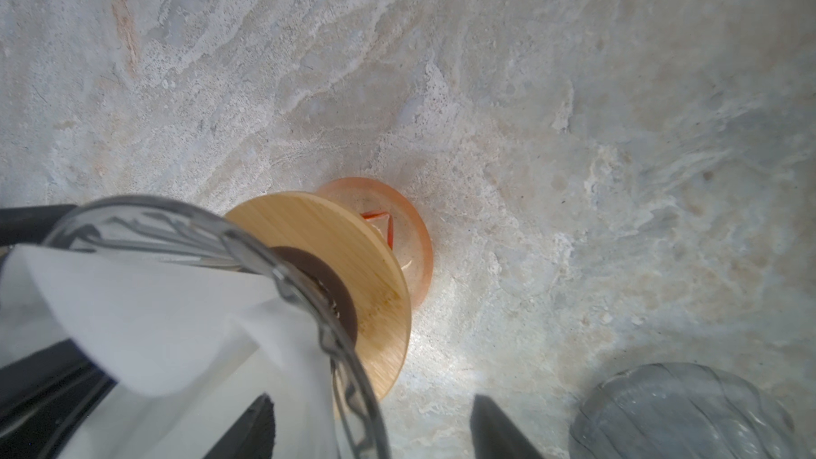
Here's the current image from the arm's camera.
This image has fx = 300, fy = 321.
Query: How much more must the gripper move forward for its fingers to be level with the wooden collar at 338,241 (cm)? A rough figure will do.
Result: 4 cm
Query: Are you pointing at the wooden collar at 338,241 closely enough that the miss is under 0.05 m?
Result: yes
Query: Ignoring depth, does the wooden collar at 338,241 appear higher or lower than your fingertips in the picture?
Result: higher
